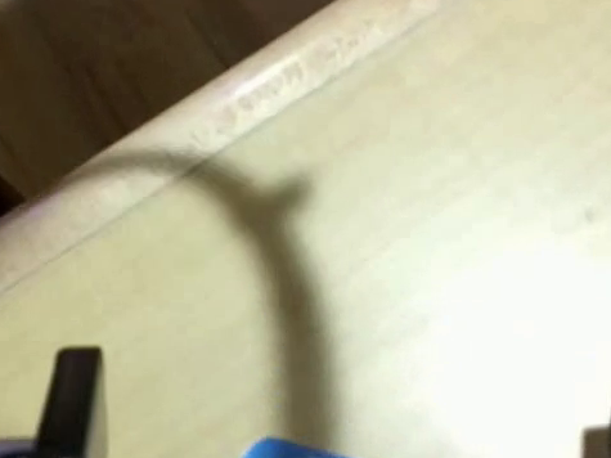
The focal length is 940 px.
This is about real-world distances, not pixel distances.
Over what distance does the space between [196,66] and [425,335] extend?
92.7 centimetres

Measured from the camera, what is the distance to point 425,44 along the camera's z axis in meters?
0.235

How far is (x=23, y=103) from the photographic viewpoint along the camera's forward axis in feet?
3.679

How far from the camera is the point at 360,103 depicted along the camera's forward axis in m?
0.231

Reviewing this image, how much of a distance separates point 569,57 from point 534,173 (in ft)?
0.098

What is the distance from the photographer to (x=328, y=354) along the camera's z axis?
209mm

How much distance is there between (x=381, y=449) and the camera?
0.656ft

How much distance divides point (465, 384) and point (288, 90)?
0.083 m

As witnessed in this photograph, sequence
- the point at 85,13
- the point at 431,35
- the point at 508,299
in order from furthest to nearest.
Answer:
the point at 85,13, the point at 431,35, the point at 508,299

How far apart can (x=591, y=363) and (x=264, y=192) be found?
81 mm

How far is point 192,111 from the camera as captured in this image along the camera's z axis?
23.8 centimetres

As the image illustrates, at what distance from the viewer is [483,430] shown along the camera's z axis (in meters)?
0.198

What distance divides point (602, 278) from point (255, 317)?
7.4 cm

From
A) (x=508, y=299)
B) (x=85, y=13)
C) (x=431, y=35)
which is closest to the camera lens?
(x=508, y=299)

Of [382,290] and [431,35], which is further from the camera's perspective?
[431,35]

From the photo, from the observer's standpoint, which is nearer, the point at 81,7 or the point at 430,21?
the point at 430,21

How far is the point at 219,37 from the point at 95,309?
0.917 metres

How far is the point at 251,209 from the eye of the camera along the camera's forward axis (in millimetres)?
225

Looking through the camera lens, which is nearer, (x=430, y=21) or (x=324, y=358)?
(x=324, y=358)

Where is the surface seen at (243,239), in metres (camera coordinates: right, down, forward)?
(-0.015, 0.003, 0.223)

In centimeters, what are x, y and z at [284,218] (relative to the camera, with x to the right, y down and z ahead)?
(-0.5, -0.2, 22.3)

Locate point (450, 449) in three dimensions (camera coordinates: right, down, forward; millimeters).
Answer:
(30, 46, 198)

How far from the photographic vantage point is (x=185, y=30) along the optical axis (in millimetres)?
1117
